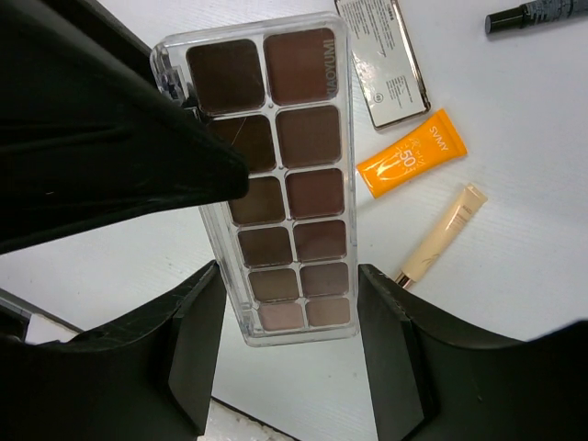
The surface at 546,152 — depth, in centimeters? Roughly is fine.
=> 30 centimeters
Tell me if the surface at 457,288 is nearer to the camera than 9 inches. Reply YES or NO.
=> NO
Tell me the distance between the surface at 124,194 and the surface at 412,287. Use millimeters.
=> 295 millimeters
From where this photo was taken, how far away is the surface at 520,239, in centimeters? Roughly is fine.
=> 31 centimeters
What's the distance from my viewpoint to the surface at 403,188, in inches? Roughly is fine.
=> 13 inches
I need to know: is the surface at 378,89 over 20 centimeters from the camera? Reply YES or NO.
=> YES
